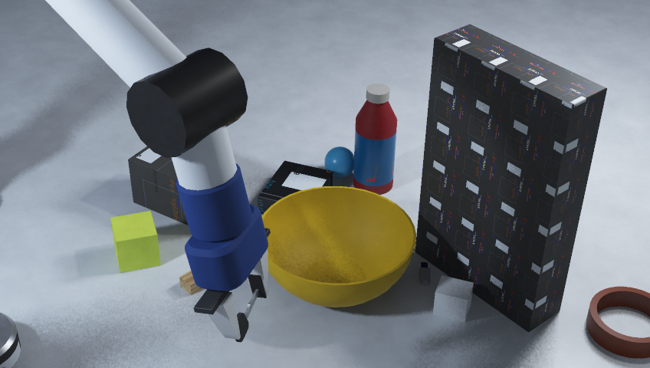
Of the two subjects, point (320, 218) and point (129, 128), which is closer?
point (320, 218)

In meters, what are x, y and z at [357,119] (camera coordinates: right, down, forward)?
(0.043, -0.085, 1.228)

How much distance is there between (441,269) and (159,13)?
847 millimetres

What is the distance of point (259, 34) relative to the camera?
1664 millimetres

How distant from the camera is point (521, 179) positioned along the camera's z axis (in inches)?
38.52

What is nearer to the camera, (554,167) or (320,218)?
(554,167)

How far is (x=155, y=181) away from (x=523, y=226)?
475mm

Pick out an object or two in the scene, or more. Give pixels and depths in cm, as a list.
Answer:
- key (244, 317): 88.6 cm
- block (136, 241): 111.5 cm

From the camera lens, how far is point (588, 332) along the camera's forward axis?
3.485 feet

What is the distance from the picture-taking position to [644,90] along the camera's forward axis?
1521 mm

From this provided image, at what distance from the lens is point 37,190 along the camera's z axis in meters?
1.271

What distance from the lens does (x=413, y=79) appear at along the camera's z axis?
153.9cm

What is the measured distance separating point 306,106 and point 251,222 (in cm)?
64.3

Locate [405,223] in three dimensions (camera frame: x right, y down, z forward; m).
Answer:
(0.095, 0.047, 1.119)

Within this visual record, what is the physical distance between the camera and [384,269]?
1.125 m

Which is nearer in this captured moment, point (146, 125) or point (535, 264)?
point (146, 125)

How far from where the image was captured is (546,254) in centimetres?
99.8

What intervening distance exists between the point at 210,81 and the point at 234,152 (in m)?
0.602
